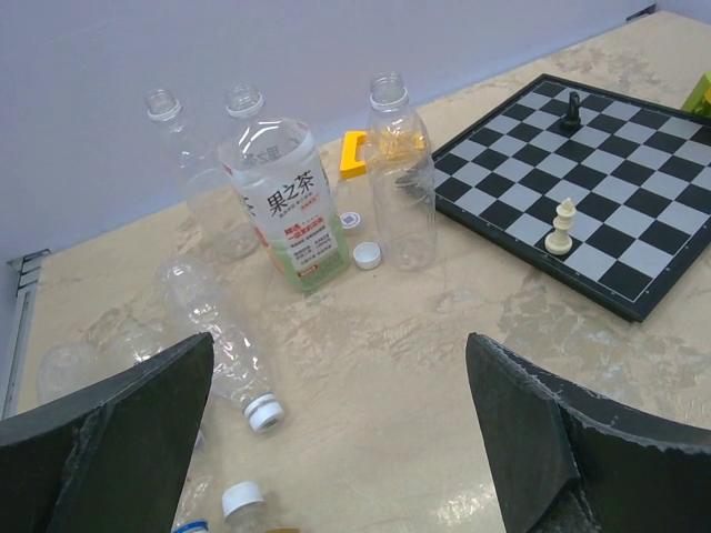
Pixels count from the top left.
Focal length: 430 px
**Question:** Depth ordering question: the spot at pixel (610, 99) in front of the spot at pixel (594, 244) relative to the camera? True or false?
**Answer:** false

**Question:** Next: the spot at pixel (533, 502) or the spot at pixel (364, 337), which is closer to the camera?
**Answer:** the spot at pixel (533, 502)

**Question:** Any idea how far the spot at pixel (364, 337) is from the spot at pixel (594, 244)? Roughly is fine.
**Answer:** 10 inches

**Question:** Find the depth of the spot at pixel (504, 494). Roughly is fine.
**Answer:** 4 inches

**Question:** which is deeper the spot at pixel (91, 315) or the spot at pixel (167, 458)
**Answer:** the spot at pixel (91, 315)

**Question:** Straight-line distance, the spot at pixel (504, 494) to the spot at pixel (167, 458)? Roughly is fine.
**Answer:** 3 inches

